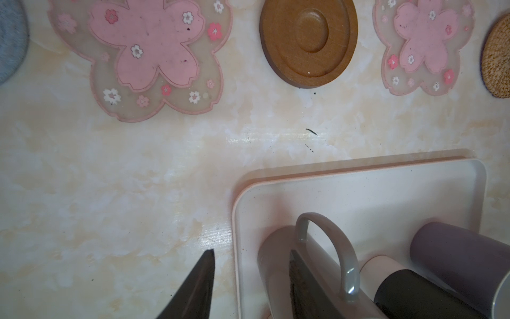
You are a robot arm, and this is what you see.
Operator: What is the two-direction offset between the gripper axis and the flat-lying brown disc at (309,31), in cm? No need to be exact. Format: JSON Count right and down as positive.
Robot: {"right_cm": 6, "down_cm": -11}
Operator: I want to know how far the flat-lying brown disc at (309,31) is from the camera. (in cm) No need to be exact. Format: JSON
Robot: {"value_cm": 19}
